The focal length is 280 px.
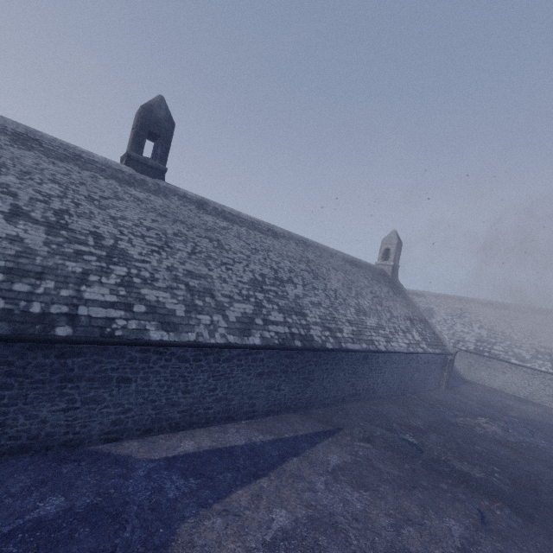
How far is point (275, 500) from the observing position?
266 inches

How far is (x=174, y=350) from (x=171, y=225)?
6067 mm

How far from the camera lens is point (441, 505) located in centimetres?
788

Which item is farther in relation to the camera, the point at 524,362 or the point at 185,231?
the point at 524,362

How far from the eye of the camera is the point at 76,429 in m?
7.02

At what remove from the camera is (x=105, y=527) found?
17.1ft

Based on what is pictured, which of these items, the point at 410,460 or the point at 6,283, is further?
the point at 410,460

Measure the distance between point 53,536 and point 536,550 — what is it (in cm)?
1091

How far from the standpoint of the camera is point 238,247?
46.5ft

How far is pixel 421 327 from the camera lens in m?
22.3

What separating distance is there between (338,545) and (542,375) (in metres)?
29.4

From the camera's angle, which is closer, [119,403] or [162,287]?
[119,403]

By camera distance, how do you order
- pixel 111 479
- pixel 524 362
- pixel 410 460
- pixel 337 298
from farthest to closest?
pixel 524 362, pixel 337 298, pixel 410 460, pixel 111 479

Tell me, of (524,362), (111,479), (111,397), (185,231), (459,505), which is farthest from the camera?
(524,362)

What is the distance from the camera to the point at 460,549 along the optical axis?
6.46 m

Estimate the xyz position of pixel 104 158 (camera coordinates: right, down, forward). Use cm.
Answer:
(-757, -518, 1214)

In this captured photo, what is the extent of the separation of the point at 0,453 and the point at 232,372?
230 inches

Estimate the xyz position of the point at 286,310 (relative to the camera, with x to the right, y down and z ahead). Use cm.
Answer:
(45, 156, 1266)

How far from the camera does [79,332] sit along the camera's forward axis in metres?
6.79

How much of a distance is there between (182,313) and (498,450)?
15.2 m

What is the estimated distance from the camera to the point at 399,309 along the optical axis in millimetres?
21969

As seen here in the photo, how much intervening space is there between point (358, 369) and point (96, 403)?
11.8 m

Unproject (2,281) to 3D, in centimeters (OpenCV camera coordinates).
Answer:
(-649, 11, 654)
